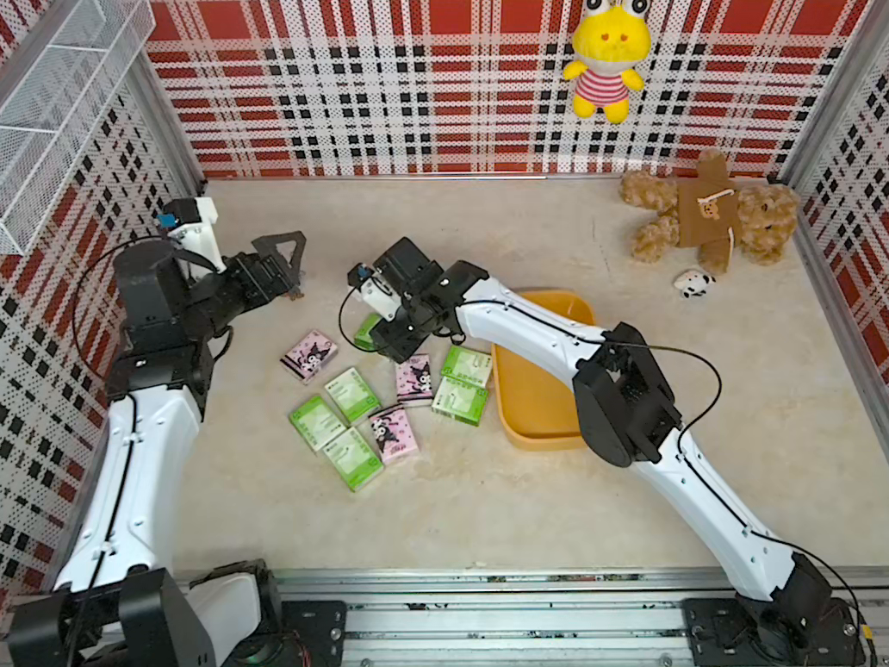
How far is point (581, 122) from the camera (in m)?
1.211
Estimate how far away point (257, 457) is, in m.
0.902
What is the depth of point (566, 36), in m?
1.043
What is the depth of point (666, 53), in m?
1.080
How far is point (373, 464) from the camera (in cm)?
86.1
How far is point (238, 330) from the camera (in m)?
0.714
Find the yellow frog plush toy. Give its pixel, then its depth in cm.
(611, 40), 93.6 cm
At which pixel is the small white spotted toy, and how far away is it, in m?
(690, 283), 1.061 m
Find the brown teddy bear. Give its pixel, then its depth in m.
(707, 211), 1.087 m
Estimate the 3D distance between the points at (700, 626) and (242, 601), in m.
0.525
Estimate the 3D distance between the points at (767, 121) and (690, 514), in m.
0.800
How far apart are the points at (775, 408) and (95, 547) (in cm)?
87.6
